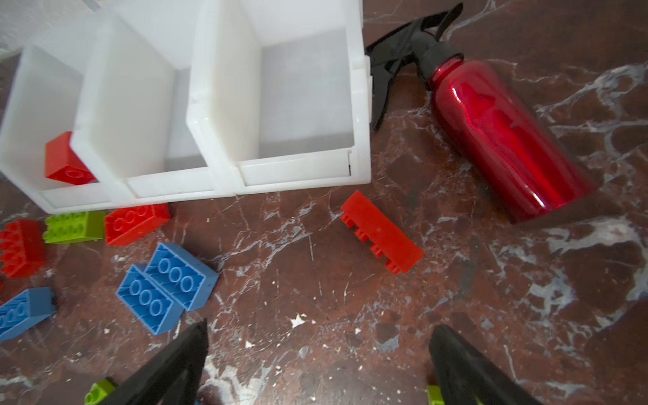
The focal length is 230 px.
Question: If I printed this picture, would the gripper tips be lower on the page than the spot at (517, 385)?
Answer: No.

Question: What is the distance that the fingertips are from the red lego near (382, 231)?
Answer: About 3.7 inches.

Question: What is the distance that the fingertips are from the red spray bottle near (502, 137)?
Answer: About 6.3 inches.

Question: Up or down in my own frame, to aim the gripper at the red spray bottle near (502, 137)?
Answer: Up.

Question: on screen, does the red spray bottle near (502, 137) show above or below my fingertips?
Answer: Above.

